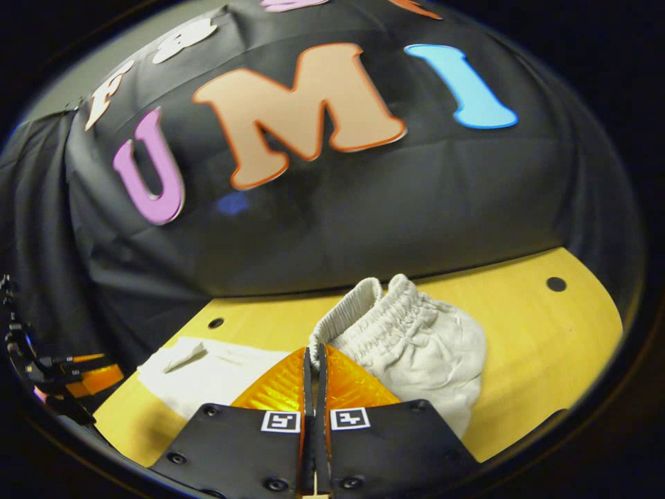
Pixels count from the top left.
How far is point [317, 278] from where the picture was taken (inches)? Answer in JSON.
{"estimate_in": 20.5}
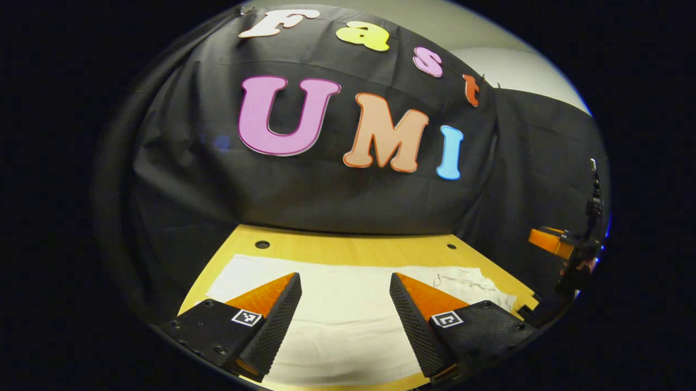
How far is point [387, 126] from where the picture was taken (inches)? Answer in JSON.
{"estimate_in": 21.6}
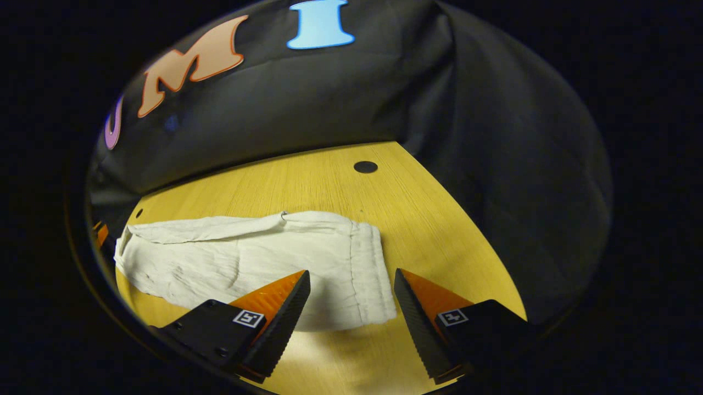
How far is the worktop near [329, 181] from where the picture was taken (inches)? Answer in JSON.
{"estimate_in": 14.0}
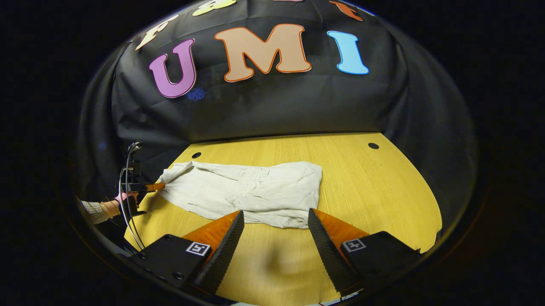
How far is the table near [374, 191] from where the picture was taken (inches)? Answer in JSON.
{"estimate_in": 12.6}
